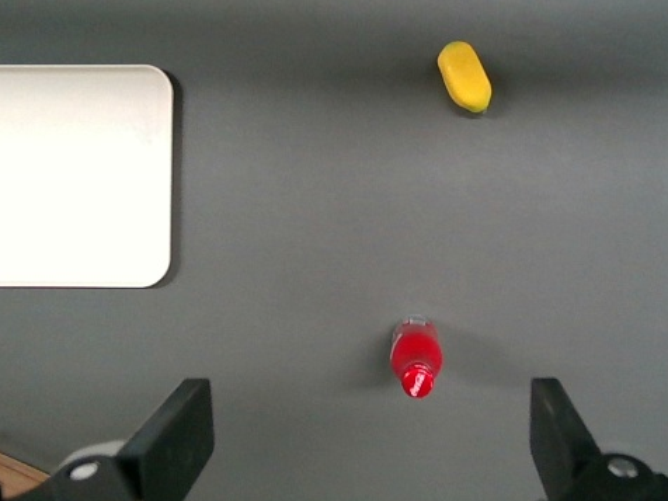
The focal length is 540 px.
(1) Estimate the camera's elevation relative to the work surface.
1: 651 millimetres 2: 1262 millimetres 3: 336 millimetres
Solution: 1
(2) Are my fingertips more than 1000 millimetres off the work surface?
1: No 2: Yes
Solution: 1
